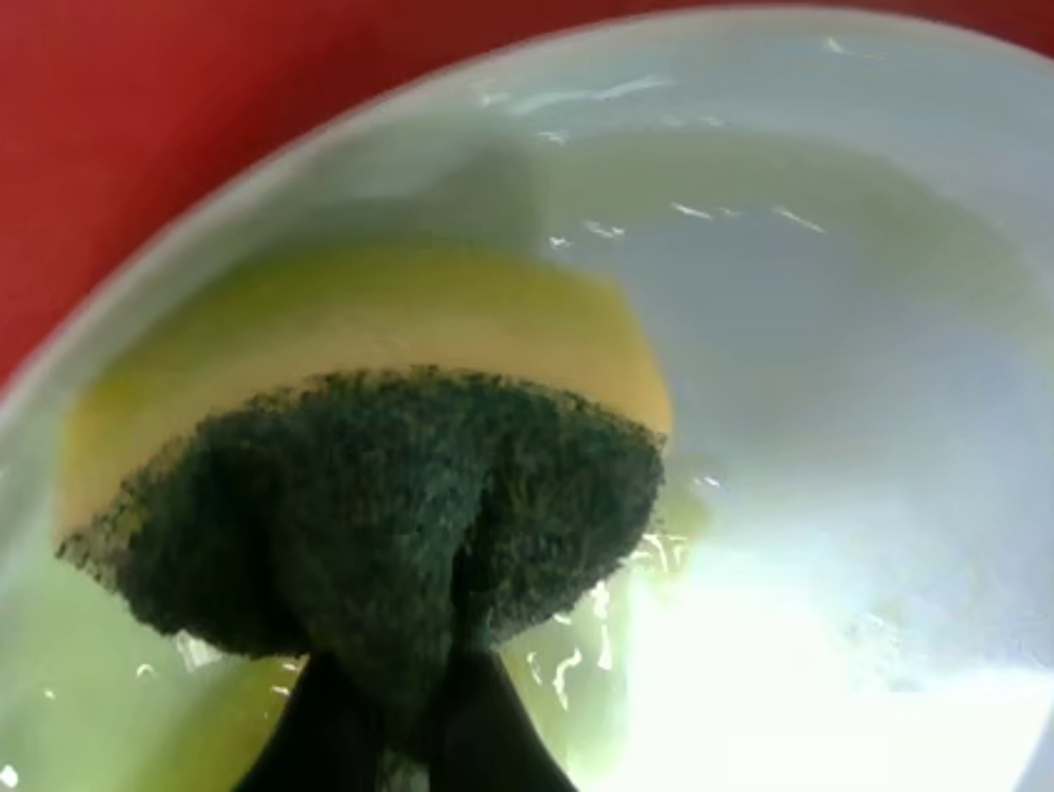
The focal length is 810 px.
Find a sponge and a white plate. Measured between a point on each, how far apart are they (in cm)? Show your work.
Sponge: pixel (363, 475), depth ≈ 7.2 cm
White plate: pixel (890, 218), depth ≈ 9.6 cm
Gap in the image plane ≈ 6.7 cm
Depth gap = 9.6 - 7.2 = 2.4 cm
Straight-line distance = √(gap in the image plane² + depth gap²) = √(6.7² + 2.4²) = 7.1 cm
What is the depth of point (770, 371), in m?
0.098
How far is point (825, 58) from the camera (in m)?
0.090
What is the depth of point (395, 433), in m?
0.072
